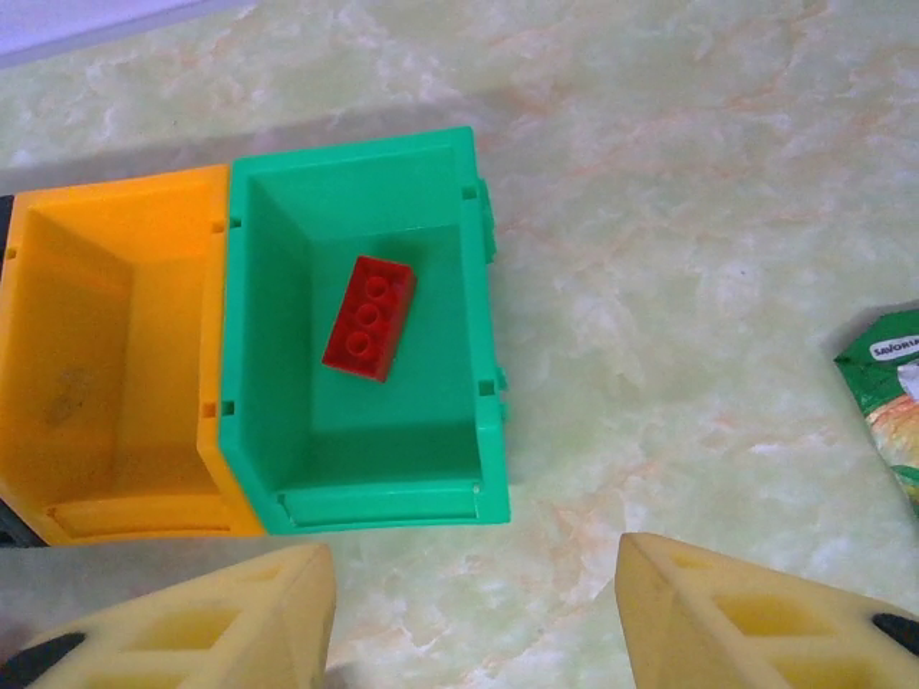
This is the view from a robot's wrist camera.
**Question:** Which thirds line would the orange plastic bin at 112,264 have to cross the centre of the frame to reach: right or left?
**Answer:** Right

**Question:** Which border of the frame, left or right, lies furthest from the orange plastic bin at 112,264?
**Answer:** Right

